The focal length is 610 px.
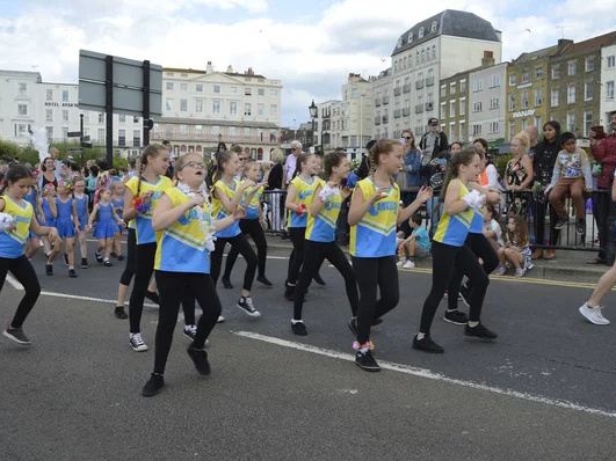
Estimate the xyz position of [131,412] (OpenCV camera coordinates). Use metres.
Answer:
(-1.22, 1.26, 4.25)

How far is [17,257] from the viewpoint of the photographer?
236 inches

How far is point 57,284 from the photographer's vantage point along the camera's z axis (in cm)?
978

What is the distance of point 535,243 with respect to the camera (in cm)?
1046

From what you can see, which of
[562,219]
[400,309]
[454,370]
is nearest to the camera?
[454,370]

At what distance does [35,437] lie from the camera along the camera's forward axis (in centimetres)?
388

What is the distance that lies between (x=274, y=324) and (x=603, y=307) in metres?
3.93

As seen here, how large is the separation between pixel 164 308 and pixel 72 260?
6805mm

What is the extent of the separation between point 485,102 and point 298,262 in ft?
221

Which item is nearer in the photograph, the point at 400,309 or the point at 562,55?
the point at 400,309

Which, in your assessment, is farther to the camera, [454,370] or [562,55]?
[562,55]

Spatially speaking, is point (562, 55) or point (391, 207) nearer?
point (391, 207)

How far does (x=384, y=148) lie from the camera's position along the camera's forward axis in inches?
209

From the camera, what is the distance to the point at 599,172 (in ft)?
35.1

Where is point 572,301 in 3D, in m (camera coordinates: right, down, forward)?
(3.34, 0.90, 7.73)

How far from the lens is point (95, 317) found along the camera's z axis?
7.23 metres

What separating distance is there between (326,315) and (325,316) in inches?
2.4

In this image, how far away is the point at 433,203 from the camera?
39.1 ft

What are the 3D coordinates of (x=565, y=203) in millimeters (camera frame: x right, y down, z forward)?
(4426, -468, 10526)

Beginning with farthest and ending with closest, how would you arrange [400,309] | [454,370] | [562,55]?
1. [562,55]
2. [400,309]
3. [454,370]

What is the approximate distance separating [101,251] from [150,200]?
294 inches

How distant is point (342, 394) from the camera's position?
4566mm

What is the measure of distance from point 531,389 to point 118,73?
12162mm
